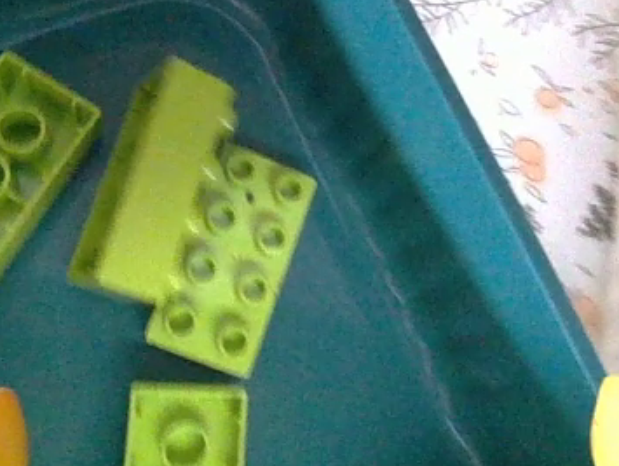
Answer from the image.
When you look at this picture and think about how far things are from the camera, which would you say is nearer, the surface at column 203, row 414 or the surface at column 236, row 32?
The surface at column 203, row 414.

Depth reading at the surface at column 374, row 56?
18.6 centimeters.

what is distance of the surface at column 159, row 147 to the camera
18.2 centimeters.

What's the length of the vector from the surface at column 236, row 32 to the surface at column 182, row 213?
7.4 centimeters.

